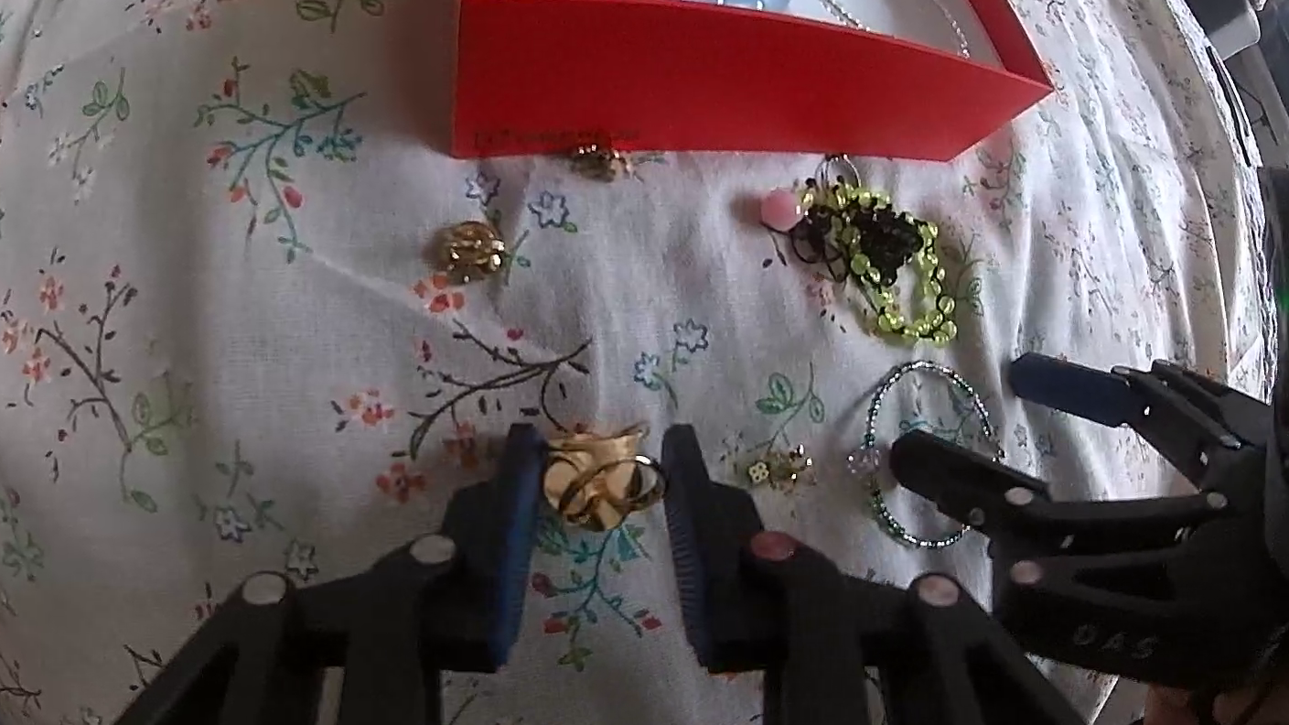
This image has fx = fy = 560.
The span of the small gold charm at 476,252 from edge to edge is 1.4 cm.
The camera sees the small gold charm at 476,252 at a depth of 12.8 cm.
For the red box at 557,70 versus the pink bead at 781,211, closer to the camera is the red box.
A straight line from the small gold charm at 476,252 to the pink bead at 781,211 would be 8.3 cm long.
